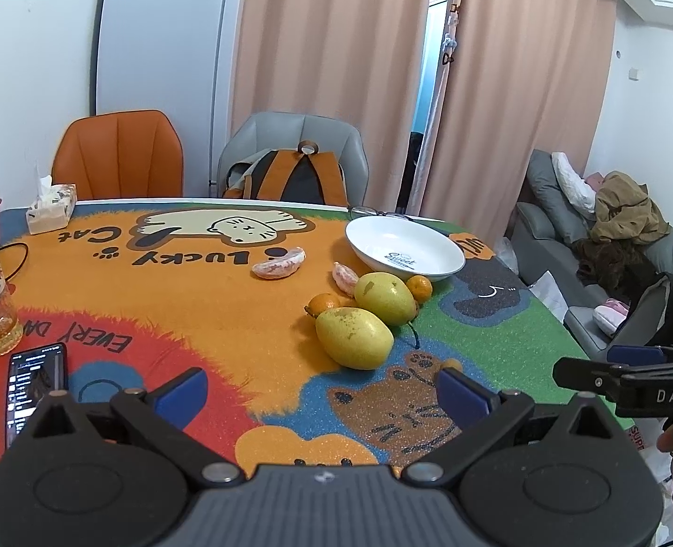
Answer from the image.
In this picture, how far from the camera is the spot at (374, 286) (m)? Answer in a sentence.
The spot at (374, 286) has a depth from the camera of 0.409 metres.

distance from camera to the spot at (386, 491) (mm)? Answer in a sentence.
Along the camera's viewing axis, the spot at (386, 491) is 53 millimetres out.

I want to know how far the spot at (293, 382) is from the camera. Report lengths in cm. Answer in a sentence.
The spot at (293, 382) lies at roughly 32.9 centimetres from the camera.

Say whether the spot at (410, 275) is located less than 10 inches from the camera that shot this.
No

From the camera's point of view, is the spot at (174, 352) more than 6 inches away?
Yes

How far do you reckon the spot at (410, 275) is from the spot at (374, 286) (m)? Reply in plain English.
Straight-line distance, the spot at (410, 275) to the spot at (374, 286): 0.101 metres.

